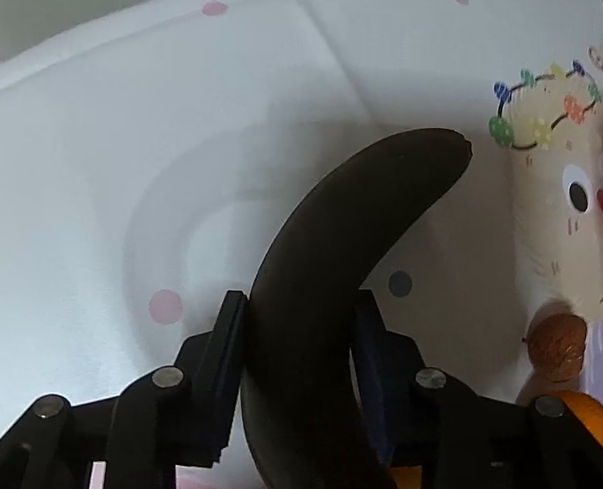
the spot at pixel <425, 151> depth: 5 inches
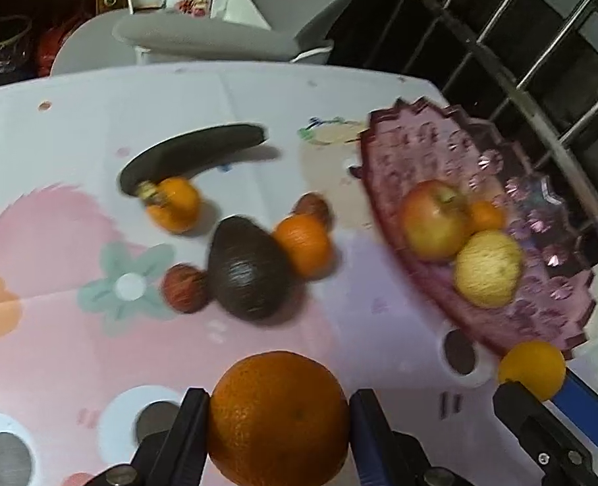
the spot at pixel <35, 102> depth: 13 inches
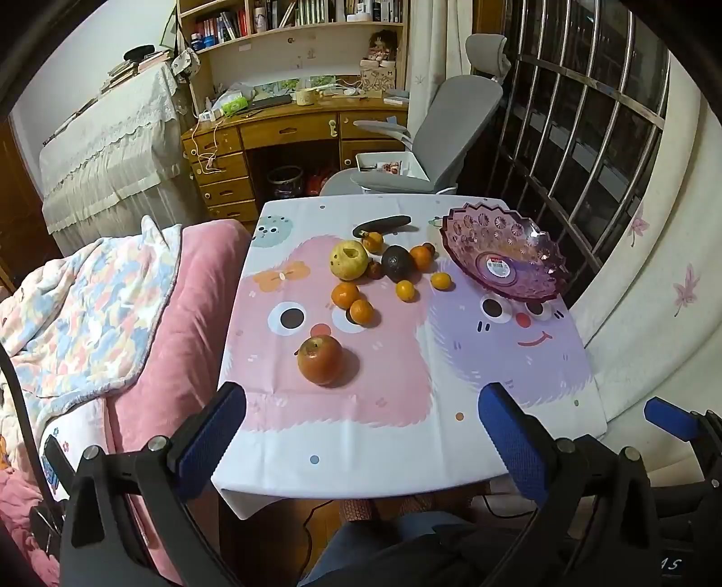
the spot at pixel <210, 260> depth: 29 inches
